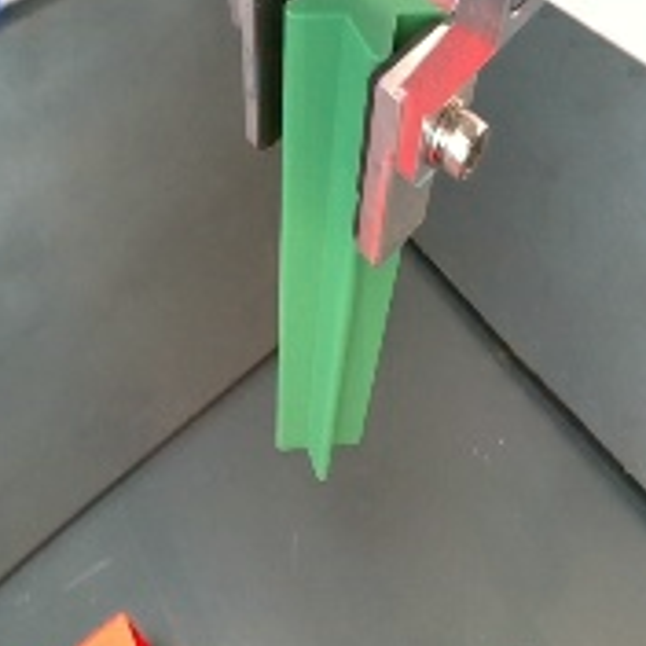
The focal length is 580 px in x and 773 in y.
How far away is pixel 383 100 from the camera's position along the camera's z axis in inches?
4.29

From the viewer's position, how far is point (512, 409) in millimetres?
385

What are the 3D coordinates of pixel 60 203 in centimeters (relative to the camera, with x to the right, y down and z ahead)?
(-15.4, -5.2, 32.6)

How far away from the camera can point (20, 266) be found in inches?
12.57

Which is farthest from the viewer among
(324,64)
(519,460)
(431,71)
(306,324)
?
(519,460)

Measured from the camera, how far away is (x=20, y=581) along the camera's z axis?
0.34 m

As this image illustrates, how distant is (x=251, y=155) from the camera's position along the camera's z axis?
376 millimetres

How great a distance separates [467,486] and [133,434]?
0.684 feet

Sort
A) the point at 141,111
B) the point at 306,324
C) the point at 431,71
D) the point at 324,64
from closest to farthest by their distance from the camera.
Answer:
the point at 431,71
the point at 324,64
the point at 306,324
the point at 141,111

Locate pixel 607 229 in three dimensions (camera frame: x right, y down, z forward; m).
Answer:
(0.176, -0.044, 0.361)

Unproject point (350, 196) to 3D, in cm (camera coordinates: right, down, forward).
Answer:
(0.7, -2.4, 14.6)

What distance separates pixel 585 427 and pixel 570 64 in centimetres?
17.6

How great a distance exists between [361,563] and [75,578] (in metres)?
0.17

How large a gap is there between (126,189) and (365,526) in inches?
8.29

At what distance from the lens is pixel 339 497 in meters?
0.36

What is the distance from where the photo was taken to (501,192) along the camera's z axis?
0.40 metres

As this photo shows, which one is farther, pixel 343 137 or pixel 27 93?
pixel 27 93

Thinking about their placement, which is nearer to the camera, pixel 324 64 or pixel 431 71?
pixel 431 71

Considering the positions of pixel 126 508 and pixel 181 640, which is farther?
pixel 126 508

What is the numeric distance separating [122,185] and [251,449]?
0.15m

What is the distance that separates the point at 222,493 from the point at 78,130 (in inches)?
7.34

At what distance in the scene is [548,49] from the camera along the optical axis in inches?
14.95

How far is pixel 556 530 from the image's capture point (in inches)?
13.75
